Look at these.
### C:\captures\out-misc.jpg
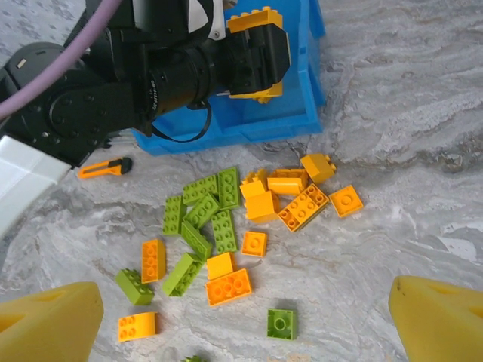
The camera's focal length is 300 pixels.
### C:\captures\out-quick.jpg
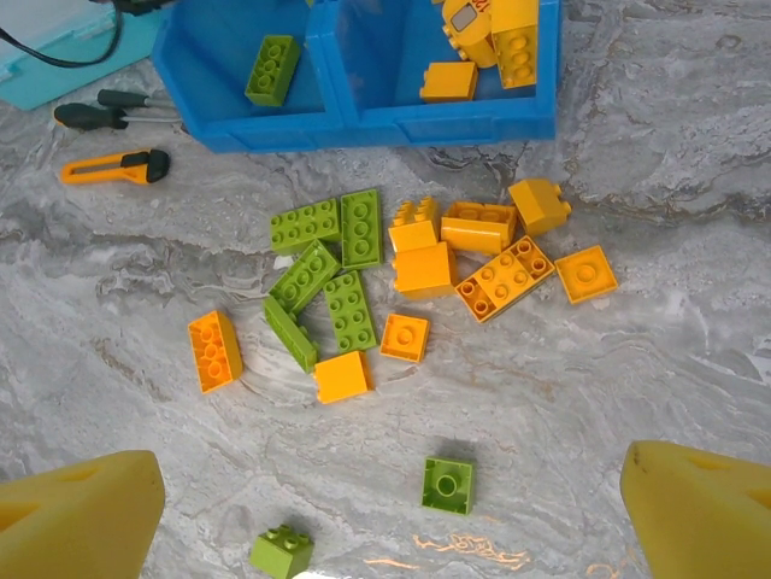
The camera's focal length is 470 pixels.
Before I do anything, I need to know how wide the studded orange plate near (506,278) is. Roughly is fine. Approximately 3 cm
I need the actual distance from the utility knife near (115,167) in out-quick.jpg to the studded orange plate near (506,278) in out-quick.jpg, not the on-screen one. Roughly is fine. Approximately 43 cm
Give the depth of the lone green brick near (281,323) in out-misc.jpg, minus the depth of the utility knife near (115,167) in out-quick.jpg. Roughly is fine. -15 cm
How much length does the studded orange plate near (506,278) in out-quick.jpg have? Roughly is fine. Approximately 6 cm
